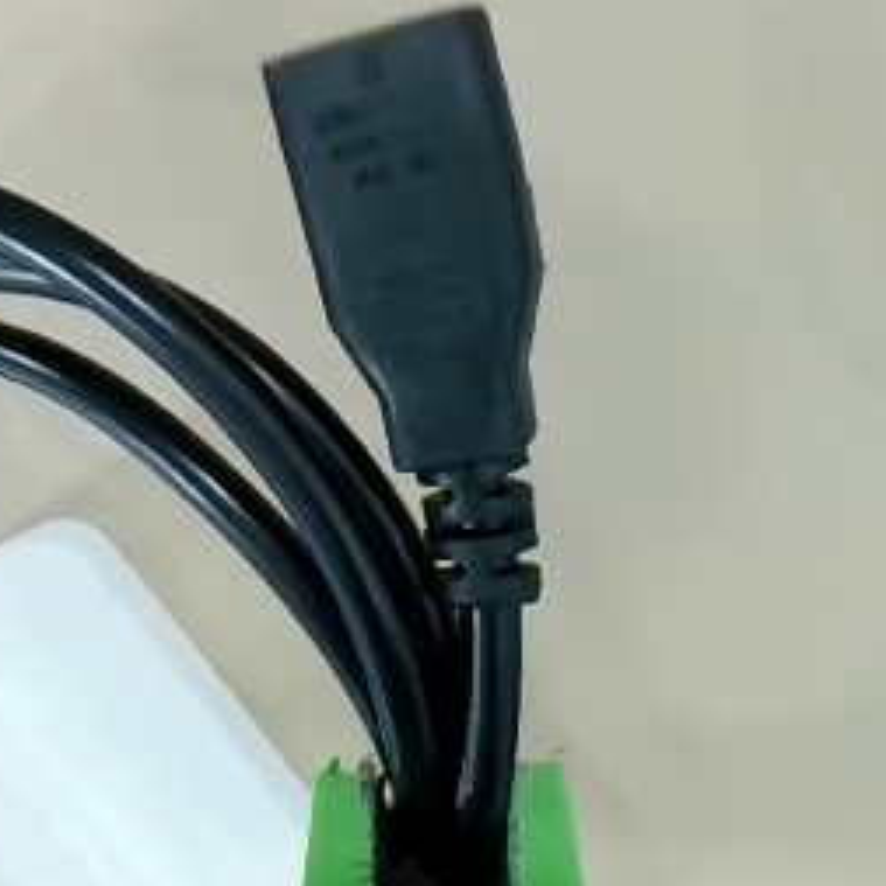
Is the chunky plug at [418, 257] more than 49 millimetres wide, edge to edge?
No
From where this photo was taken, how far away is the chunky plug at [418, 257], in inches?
The depth is 4.9 inches.
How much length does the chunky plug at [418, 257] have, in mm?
Maybe 46 millimetres.
